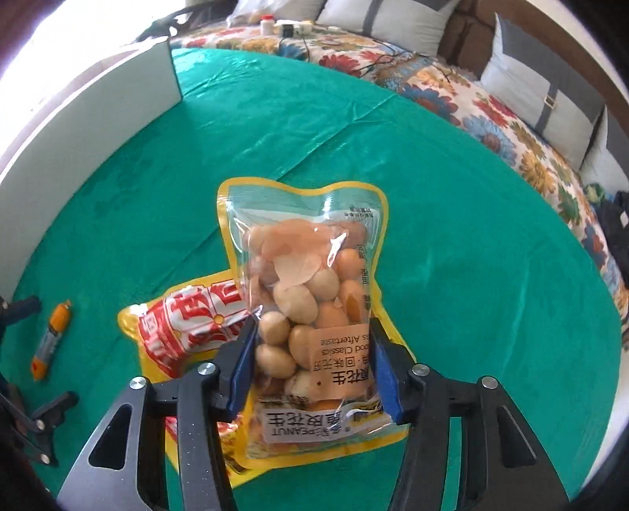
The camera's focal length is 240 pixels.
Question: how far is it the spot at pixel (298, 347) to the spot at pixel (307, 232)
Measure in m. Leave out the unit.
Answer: 0.05

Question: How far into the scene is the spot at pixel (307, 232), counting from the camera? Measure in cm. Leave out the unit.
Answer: 11

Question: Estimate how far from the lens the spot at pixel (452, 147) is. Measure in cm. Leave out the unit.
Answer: 22

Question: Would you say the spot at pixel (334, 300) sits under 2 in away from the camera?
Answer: No

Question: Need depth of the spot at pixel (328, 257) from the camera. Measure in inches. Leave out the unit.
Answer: 4

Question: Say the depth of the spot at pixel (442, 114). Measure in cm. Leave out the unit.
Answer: 42

